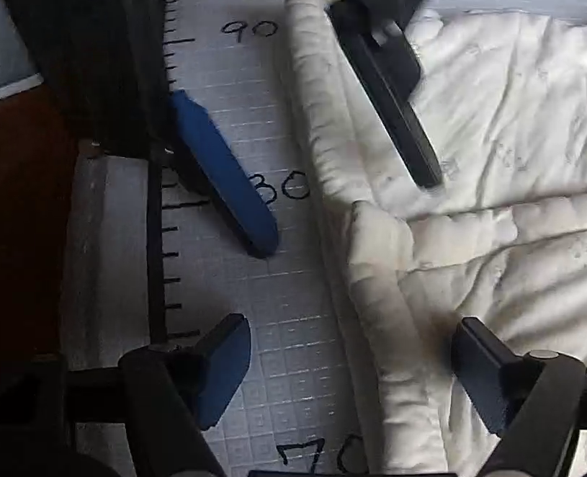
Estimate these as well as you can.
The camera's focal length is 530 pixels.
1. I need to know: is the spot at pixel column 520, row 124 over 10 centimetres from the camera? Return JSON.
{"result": true}
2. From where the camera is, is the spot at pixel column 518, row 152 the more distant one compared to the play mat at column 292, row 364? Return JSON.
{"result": true}
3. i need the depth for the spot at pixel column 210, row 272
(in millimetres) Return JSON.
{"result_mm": 183}
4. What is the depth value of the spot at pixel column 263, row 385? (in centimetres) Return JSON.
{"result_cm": 16.1}
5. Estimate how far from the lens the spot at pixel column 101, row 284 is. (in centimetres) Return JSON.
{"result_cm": 18.1}
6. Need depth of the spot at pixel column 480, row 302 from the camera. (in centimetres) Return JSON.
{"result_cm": 16.1}
